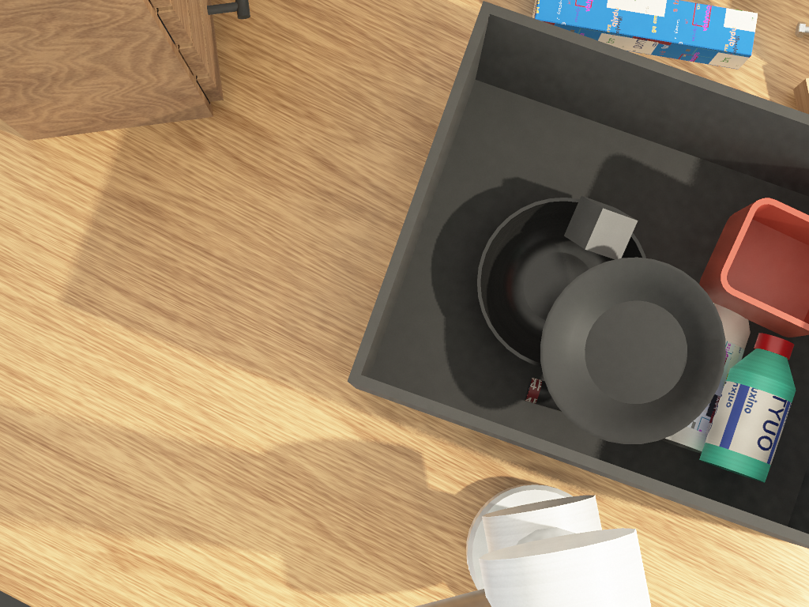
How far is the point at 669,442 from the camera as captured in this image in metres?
1.323

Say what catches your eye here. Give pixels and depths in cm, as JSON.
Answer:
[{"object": "block", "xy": [600, 228], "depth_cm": 125.8}, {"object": "plate", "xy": [633, 351], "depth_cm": 123.9}]

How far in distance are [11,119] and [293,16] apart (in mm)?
267

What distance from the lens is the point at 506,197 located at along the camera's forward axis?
1.343 metres

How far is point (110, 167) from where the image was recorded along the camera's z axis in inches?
53.03

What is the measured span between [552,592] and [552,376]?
1.503ft

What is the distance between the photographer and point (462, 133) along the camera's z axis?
134.7 cm

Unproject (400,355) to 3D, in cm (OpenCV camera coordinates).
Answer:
(-0.3, 4.5, 133.2)

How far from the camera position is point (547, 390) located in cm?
130.9

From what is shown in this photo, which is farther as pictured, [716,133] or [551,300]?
[551,300]

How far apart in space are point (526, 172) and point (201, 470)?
38.6 cm

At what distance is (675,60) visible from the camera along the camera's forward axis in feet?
4.449

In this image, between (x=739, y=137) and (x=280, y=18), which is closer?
(x=739, y=137)

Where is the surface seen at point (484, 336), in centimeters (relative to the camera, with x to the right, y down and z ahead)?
(7.0, 2.9, 133.3)

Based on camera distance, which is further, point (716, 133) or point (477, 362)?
point (477, 362)

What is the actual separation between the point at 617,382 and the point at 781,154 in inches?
8.97

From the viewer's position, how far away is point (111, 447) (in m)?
1.327

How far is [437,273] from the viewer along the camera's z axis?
1337 millimetres
